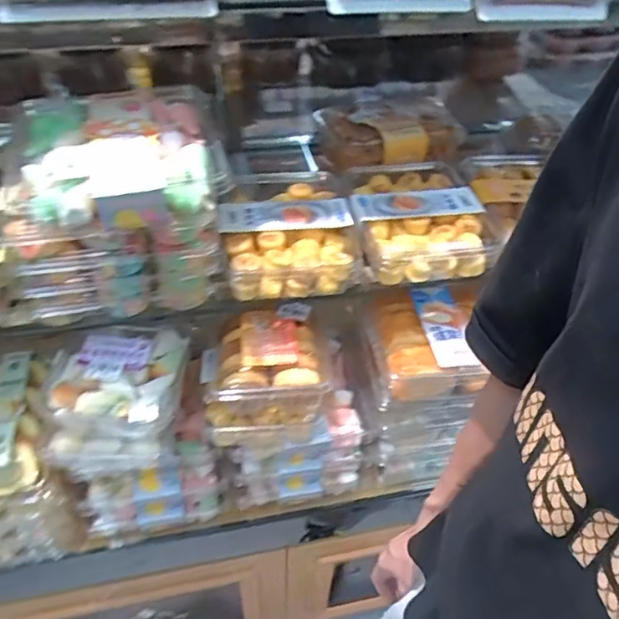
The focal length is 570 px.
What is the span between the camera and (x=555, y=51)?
135.7cm

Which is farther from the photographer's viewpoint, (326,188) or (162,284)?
(326,188)

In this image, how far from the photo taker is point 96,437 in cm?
68.0

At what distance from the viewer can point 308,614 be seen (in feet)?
3.658

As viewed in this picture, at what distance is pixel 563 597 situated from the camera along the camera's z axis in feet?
0.839

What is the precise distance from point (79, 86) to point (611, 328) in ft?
3.874

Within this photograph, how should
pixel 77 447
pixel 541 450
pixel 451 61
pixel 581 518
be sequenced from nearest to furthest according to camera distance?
pixel 581 518 < pixel 541 450 < pixel 77 447 < pixel 451 61

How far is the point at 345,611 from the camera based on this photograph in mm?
1123

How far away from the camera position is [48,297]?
595 millimetres

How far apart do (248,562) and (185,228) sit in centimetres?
58.4

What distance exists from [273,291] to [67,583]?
1.808 feet

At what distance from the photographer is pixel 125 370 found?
66.7 centimetres

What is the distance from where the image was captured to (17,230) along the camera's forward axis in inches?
21.55

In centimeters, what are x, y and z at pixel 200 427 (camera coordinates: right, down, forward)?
(-14.9, 16.1, 77.1)

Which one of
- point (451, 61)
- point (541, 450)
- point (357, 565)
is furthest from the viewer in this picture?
point (451, 61)

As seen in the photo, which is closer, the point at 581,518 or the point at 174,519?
the point at 581,518

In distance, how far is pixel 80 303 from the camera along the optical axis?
612 mm

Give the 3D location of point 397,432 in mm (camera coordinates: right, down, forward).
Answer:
(124, 173, 796)

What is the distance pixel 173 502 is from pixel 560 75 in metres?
1.315

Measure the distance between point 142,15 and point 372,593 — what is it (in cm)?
106.9

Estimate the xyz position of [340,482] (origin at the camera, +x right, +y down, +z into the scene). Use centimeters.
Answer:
(4.5, 25.2, 82.6)

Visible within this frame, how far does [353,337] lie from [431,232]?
0.367m
